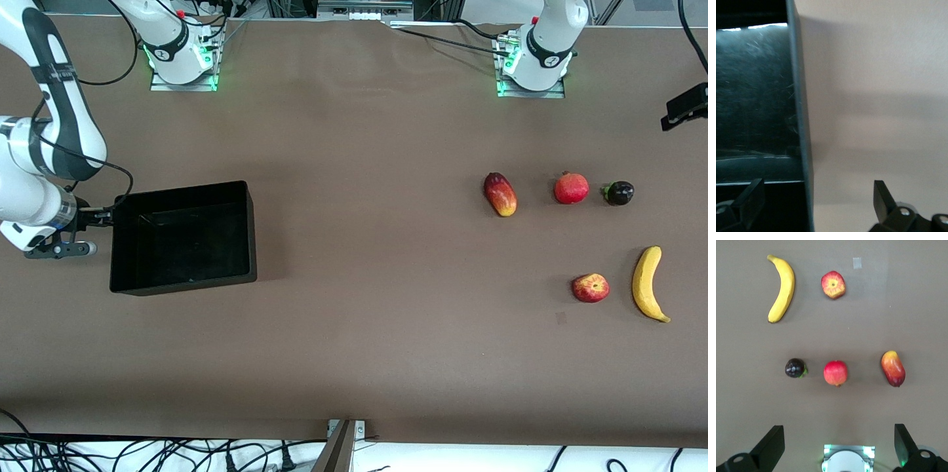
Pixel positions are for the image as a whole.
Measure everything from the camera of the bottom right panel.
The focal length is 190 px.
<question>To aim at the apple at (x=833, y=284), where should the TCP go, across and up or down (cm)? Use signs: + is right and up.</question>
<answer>-4.2, 23.3</answer>
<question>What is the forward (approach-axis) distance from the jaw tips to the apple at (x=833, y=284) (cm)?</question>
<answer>37.3</answer>
